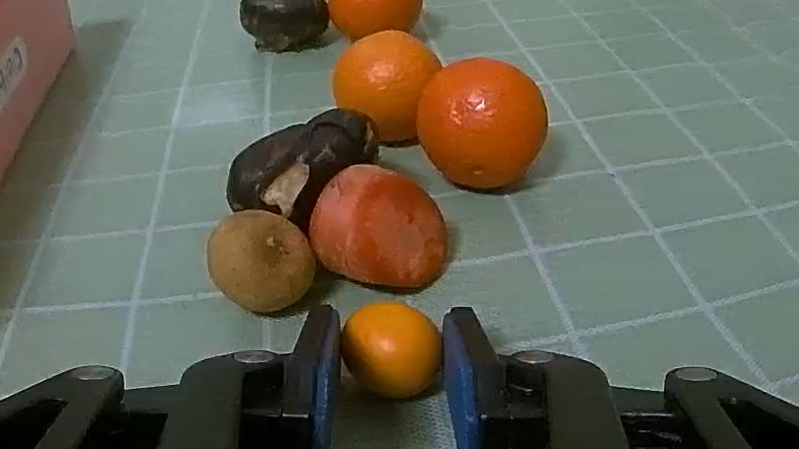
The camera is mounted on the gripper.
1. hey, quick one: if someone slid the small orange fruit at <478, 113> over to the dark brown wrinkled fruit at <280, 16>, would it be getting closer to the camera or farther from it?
farther
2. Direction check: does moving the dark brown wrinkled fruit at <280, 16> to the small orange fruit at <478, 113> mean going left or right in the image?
right
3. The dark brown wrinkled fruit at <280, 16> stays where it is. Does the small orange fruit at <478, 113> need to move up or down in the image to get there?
up
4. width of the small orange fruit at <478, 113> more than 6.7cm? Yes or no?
no
